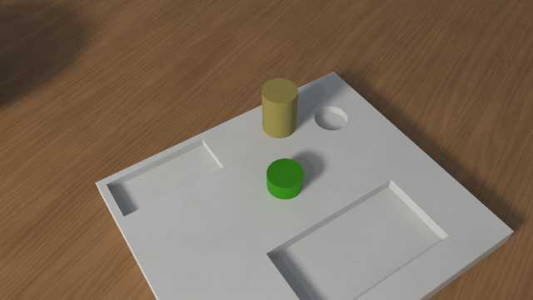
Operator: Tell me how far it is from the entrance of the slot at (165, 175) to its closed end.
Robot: 6 millimetres
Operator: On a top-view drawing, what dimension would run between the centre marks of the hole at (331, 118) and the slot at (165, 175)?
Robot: 128 millimetres
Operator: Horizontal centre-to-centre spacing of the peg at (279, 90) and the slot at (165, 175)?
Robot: 90 millimetres
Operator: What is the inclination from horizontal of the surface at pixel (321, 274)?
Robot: 0°
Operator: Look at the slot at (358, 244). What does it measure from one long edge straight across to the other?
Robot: 52 millimetres
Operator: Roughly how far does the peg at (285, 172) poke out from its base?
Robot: 13 millimetres
